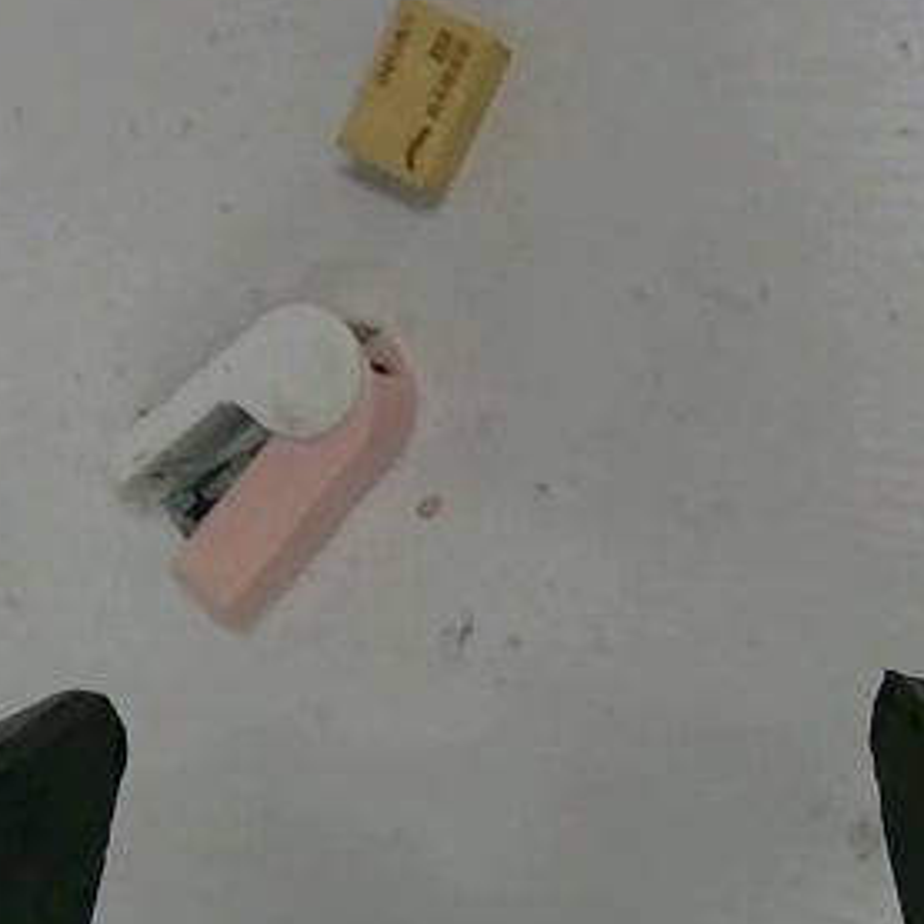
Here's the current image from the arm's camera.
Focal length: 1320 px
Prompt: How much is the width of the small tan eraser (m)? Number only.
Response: 0.024

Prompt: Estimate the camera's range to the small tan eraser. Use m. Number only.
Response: 0.253

